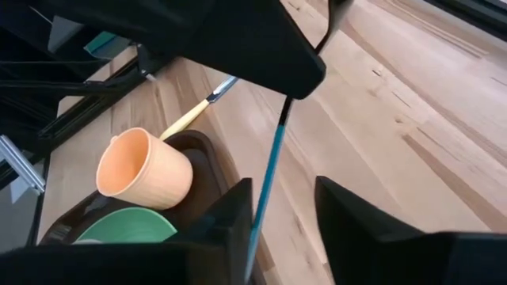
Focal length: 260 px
**Is it correct to say that the handle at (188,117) sits farther from the camera than the cup?**
yes

**Suppose both were swapped for identical balls at the same spots. Which ball would appear tinier, the handle or the cup?**
the handle

